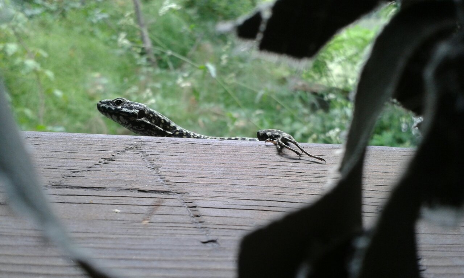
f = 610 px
The point at x=426, y=183 closer than 0.2 m to the lens?
=> yes
Estimate the distance from the camera to the point at x=338, y=24. Report lengths in meters. Leave out the unit.
=> 0.068
how far is the point at x=453, y=166 from the lizard located at x=169, y=129 in real life
Report lengths in meters. Leave out the unit.
=> 0.133
I'd like the distance from the camera to the lizard. Report lengths in meters. Leave out the unit.
=> 0.191
What's the distance to the point at x=349, y=217 from the camera position? Report lengths in meters. Leave out the unit.
=> 0.068
depth of the point at x=453, y=166
Report lengths in meters. Leave out the unit.
=> 0.066
